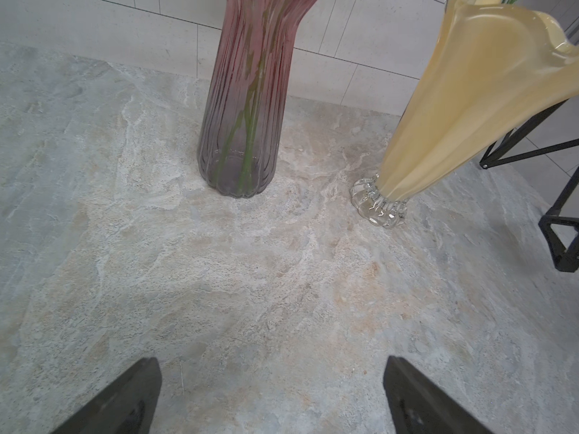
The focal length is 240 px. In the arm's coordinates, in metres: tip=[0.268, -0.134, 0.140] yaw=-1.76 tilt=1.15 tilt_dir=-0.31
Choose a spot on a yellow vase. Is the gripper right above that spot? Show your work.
Yellow vase: pixel (506, 67)
Where the gripper would land: (231, 398)
Error right in the image ≈ 0.170 m
Error up in the image ≈ 0.191 m
Image right, in the arm's axes = (cos(yaw), sin(yaw)) = (cos(-1.76), sin(-1.76)) = (-0.188, -0.982)
Image up, in the arm's axes = (-sin(yaw), cos(yaw)) = (0.982, -0.188)
Move = error right * image right + error up * image up = 0.170 * (-0.188, -0.982) + 0.191 * (0.982, -0.188) = (0.156, -0.203) m
Target = tip + move = (0.268, -0.134) + (0.156, -0.203) = (0.424, -0.337) m
Distance to move = sqrt(0.156^2 + (-0.203)^2) = 0.256 m
Lined up (within 0.02 m)? 0.256 >= 0.02, so no
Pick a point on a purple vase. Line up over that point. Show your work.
Purple vase: pixel (243, 116)
Where the gripper would land: (231, 398)
Error right in the image ≈ -0.025 m, ignoring height (the point only appears right of the landing spot because of the viewpoint)
Error up in the image ≈ 0.214 m
Image right, in the arm's axes = (cos(yaw), sin(yaw)) = (cos(-1.76), sin(-1.76)) = (-0.188, -0.982)
Image up, in the arm's axes = (-sin(yaw), cos(yaw)) = (0.982, -0.188)
Move = error right * image right + error up * image up = -0.025 * (-0.188, -0.982) + 0.214 * (0.982, -0.188) = (0.215, -0.016) m
Target = tip + move = (0.268, -0.134) + (0.215, -0.016) = (0.483, -0.150) m
Distance to move = sqrt(0.215^2 + (-0.016)^2) = 0.216 m
Lined up already (within 0.02 m)? 0.216 >= 0.02, so no
